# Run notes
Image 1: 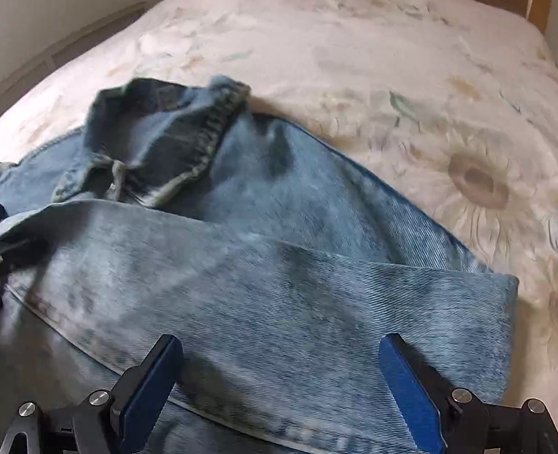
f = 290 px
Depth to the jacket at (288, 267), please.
Roughly 12.8 cm
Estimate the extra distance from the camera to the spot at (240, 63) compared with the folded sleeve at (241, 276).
Roughly 18.5 cm
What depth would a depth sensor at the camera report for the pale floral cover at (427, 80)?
Roughly 26.9 cm
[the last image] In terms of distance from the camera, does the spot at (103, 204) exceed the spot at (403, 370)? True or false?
True
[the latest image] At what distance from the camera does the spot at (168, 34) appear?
Roughly 54.6 cm
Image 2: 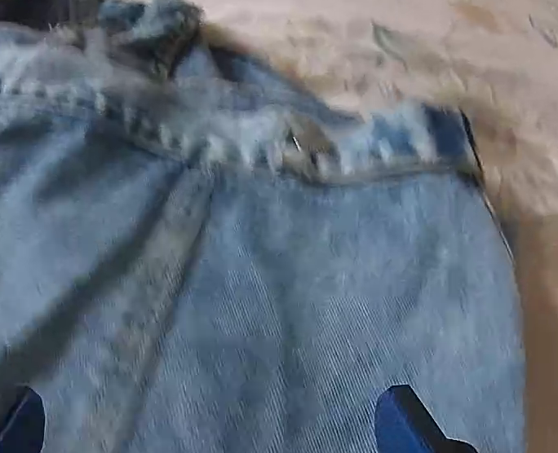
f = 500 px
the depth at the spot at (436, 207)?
Roughly 19.6 cm
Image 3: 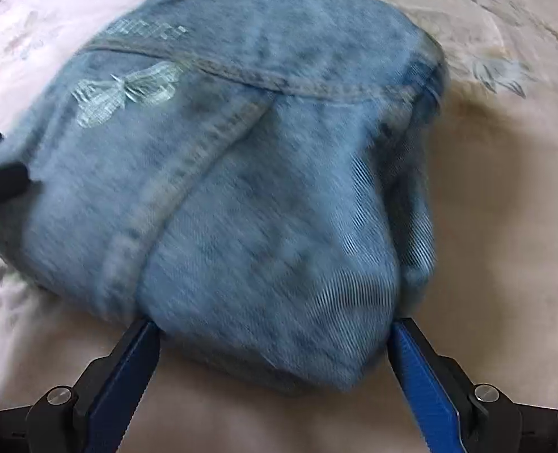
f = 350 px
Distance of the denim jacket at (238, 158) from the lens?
Roughly 13.7 cm
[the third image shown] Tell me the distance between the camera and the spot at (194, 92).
Roughly 16.1 cm
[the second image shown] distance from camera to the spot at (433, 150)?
Roughly 20.6 cm
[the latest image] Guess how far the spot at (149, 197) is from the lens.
Roughly 12.7 cm
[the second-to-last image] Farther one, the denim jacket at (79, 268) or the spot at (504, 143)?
The spot at (504, 143)
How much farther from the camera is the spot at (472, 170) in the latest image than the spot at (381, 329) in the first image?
8.1 cm
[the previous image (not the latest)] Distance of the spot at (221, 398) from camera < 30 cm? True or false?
True
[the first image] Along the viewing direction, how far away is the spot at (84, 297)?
Roughly 12.9 cm
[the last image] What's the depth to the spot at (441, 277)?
Roughly 15.3 cm
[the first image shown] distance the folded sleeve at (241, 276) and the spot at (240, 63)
Roughly 29.6 cm
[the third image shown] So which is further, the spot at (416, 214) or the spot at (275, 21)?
The spot at (275, 21)
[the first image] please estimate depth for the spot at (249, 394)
Roughly 9.7 cm
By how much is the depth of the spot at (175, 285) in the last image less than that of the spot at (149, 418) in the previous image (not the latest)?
2.2 cm
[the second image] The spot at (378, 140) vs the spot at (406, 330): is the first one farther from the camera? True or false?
True
